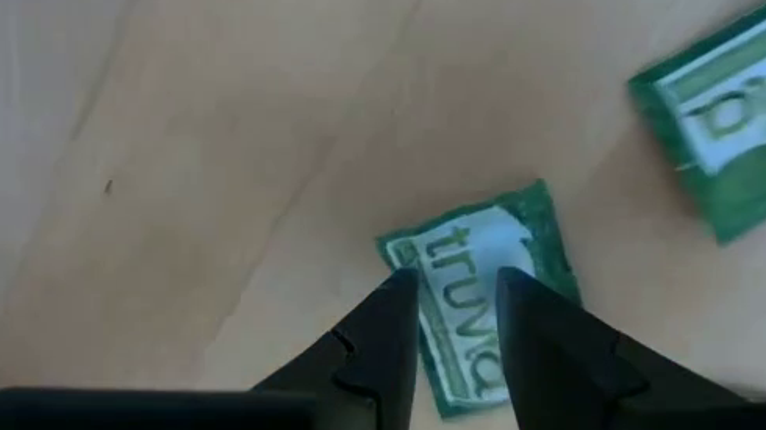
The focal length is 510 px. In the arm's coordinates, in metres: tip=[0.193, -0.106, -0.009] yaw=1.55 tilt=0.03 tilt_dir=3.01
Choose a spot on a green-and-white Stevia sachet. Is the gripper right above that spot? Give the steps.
Green-and-white Stevia sachet: at (763, 105)
Where the gripper would land: (438, 271)
Offset right in the image: about 0.066 m
Offset up in the image: about 0.039 m
Image right, in the arm's axes = (cos(yaw), sin(yaw)) = (cos(1.55), sin(1.55)) = (0.021, 1.000)
Image up, in the arm's axes = (-sin(yaw), cos(yaw)) = (-1.000, 0.021)
Move = offset right * image right + offset up * image up = 0.066 * (0.021, 1.000) + 0.039 * (-1.000, 0.021) = (-0.038, 0.067) m
New position = tip + move = (0.193, -0.106) + (-0.038, 0.067) = (0.155, -0.039) m
Distance to move = sqrt((-0.038)^2 + 0.067^2) = 0.077 m
Lined up (within 0.02 m)? 0.077 >= 0.02, so no
